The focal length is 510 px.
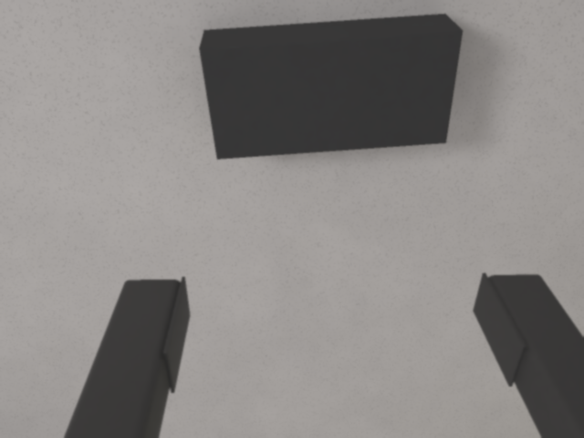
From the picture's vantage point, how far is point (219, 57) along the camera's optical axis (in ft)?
0.687

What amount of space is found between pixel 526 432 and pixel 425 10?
1.269ft

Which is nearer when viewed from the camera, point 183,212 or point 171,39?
point 171,39

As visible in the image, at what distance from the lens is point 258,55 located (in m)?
0.210

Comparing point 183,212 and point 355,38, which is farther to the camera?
point 183,212

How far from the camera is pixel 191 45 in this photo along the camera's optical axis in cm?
23.2

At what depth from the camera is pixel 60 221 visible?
287 millimetres

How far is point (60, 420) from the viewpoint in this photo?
15.80 inches

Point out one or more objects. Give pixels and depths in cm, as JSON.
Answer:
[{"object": "box", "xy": [330, 85], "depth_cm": 21.9}]

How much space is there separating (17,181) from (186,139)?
0.308 feet

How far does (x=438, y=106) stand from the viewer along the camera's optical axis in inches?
8.97

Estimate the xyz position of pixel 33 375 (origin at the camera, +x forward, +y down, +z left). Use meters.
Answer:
(0.367, 0.112, 0.186)

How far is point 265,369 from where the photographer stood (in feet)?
1.235

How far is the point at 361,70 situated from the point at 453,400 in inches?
12.03

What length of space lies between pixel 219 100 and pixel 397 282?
0.174 meters

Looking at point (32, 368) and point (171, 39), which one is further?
point (32, 368)

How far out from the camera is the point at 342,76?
217mm

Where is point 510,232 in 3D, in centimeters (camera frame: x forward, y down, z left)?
(30.9, 0.8, -13.2)
